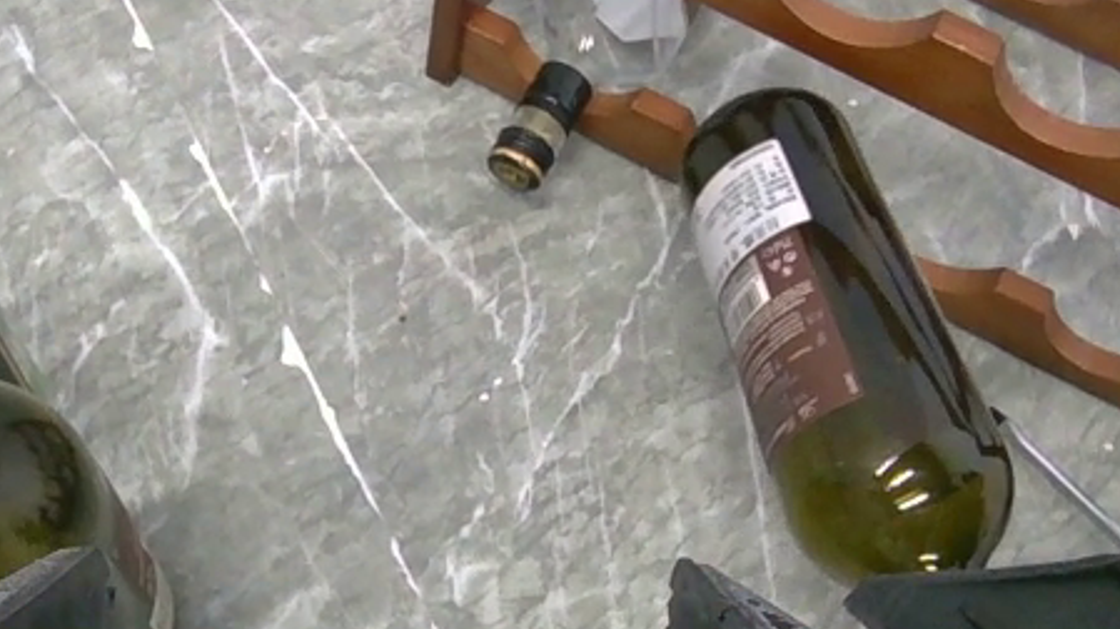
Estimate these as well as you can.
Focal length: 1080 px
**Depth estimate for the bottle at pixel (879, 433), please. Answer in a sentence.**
From the viewpoint of this photo, the bottle at pixel (879, 433) is 34.3 centimetres away.

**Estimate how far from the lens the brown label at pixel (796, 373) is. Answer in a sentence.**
From the viewpoint of this photo, the brown label at pixel (796, 373) is 36.7 centimetres away.

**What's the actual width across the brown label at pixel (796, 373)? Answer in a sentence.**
To grasp the brown label at pixel (796, 373), the gripper must open about 3.7 centimetres.

